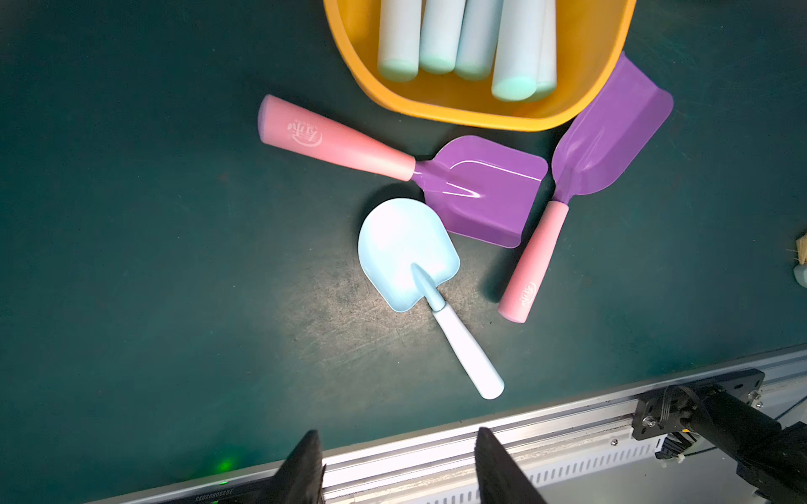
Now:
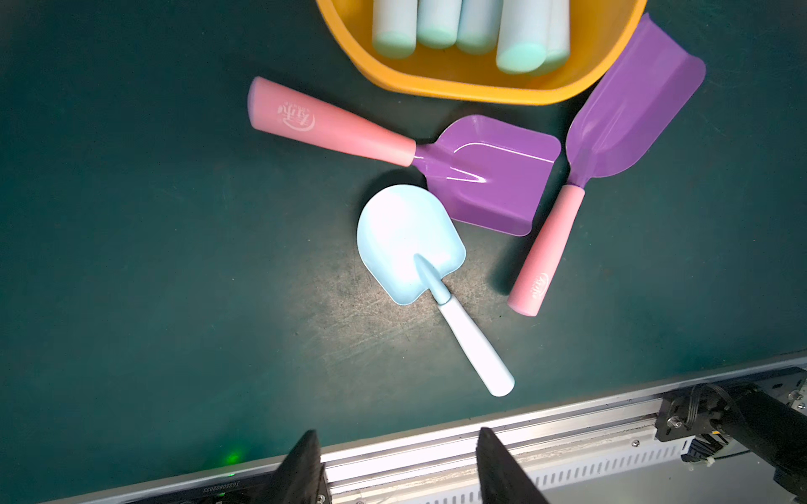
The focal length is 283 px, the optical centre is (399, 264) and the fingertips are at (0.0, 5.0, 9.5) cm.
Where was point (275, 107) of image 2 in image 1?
[285, 124]
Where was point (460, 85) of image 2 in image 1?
[457, 111]
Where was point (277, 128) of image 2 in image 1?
[286, 143]
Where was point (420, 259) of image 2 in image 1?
[417, 268]
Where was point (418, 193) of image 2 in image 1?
[416, 207]
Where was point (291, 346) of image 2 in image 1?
[289, 352]
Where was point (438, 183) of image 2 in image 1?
[435, 197]
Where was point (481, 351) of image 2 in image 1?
[473, 355]
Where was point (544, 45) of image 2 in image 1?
[534, 78]
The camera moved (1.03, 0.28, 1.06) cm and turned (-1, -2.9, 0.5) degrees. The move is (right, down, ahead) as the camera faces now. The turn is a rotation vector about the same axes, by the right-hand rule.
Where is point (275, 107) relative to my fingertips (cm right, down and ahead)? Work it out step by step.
Match in image 1: (285, 124)
Lens distortion: small
With the camera's turn undone = (285, 124) rotated by (1, 2.9, -0.5) degrees = (299, 121)
Parallax in x = 299 - 275 = 24 px
Pixels from centre = 299 - 399 = -100 px
Depth = (focal length * move right - pixels from centre * move ahead) / parallax = (283 * 1.03 - (-100) * 1.06) / 24 = (291.49 - (-106)) / 24 = 397.49 / 24 = 16.6 cm
Right of the camera: about -7.3 cm
Down from the camera: about -8.7 cm
From the fingertips = (right, down, depth) - fingertips = (-7.3, -8.7, 16.6) - (0.0, 5.0, 9.5) = (-7.3, -13.7, 7.1) cm
Between the fingers? no
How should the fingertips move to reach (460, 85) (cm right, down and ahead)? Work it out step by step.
Match in image 1: (457, 111)
Lens distortion: small
With the camera's turn undone = (457, 111) rotated by (1, 2.9, -0.5) degrees = (471, 102)
Parallax in y = 102 - 85 = 17 px
Pixels from centre = 102 - 264 = -162 px
Depth = (focal length * move down - pixels from centre * move ahead) / parallax = (283 * 0.28 - (-162) * 1.06) / 17 = (79.24 - (-171.72)) / 17 = 250.96 / 17 = 14.8 cm
Right of the camera: about 3.2 cm
Down from the camera: about -8.9 cm
From the fingertips = (right, down, depth) - fingertips = (3.2, -8.9, 14.8) - (0.0, 5.0, 9.5) = (3.2, -13.9, 5.3) cm
Between the fingers? no
